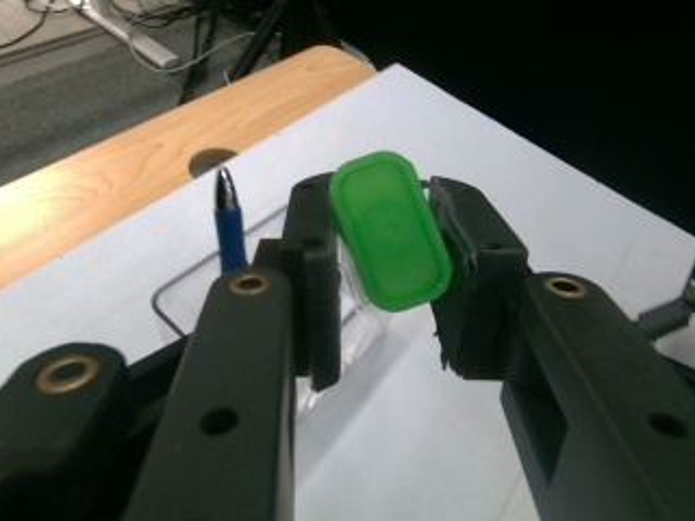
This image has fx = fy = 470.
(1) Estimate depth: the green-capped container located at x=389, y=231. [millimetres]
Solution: 94 millimeters.
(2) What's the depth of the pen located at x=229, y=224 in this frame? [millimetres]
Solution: 188 millimeters.
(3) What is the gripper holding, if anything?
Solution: A small container with a green lid
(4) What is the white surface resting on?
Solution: The white surface is on top of a wooden table.
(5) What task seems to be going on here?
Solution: The robot seems to be picking up or moving a small item above a white tabletop.
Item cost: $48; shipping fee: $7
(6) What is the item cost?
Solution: The item cost is $48.
